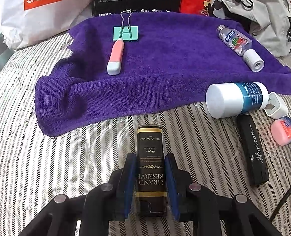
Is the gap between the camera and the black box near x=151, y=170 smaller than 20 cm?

yes

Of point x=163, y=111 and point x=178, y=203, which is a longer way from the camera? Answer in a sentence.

Point x=163, y=111 lies farther out.

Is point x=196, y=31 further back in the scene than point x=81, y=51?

yes

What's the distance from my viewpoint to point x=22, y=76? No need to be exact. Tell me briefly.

Somewhere near 20 cm.

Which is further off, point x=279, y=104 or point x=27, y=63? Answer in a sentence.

The farther one is point x=27, y=63.

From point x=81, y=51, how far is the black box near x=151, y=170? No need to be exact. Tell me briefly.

Around 15 cm, point to point.

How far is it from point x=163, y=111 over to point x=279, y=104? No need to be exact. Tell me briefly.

Roughly 15 cm.

